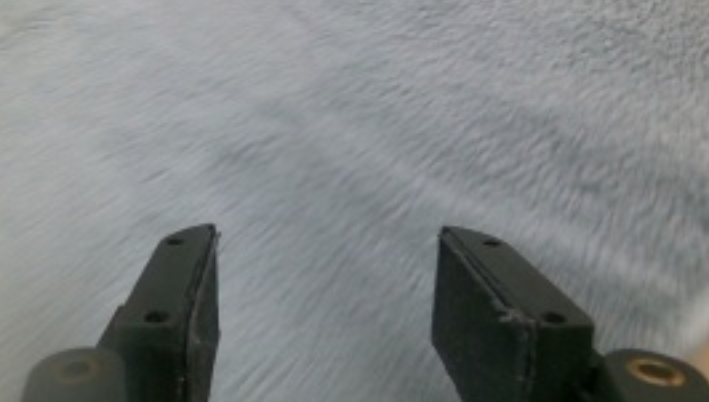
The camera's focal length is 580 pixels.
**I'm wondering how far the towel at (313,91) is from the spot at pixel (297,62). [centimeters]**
Around 1.7 cm.

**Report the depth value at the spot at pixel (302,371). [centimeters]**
Around 15.4 cm.

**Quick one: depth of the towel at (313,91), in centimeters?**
Around 21.2 cm.

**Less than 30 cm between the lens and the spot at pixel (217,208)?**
Yes.

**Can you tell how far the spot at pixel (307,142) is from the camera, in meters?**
Around 0.199 m.

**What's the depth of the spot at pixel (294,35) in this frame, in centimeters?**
Around 22.9 cm.

